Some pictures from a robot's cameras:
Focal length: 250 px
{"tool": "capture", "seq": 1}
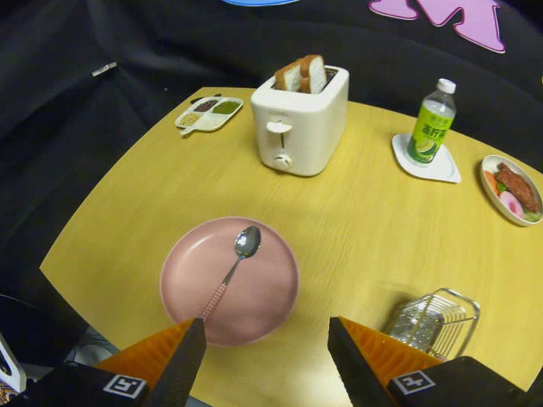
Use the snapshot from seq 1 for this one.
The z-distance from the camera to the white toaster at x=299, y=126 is 0.359 meters.
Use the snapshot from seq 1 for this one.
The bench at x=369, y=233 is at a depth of 0.372 meters.
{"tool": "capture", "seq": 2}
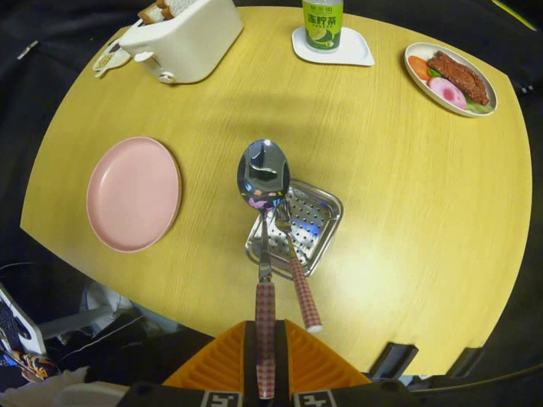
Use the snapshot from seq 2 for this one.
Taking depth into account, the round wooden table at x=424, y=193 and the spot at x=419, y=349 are 0.276 meters apart.
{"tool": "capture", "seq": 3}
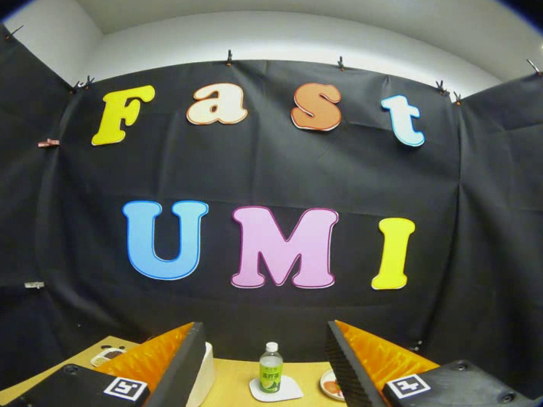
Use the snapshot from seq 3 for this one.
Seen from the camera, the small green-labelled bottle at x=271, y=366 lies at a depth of 0.507 meters.
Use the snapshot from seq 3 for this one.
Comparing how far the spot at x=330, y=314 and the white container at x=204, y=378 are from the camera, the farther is the spot at x=330, y=314.
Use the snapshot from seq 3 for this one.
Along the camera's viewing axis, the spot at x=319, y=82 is 0.951 meters out.
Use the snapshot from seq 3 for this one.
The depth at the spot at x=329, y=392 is 0.485 meters.
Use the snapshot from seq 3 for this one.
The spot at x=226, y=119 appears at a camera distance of 0.925 meters.
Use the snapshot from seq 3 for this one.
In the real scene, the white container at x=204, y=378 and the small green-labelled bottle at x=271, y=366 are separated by 0.191 meters, point to point.
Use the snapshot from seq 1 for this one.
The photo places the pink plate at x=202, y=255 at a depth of 0.368 meters.
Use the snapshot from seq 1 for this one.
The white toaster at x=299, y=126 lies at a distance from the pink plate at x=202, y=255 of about 0.269 meters.
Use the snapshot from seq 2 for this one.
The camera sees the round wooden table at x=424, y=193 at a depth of 0.322 meters.
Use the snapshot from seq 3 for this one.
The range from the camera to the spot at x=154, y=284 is 0.833 meters.
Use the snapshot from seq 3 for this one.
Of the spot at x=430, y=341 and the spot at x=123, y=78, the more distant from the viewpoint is the spot at x=123, y=78.
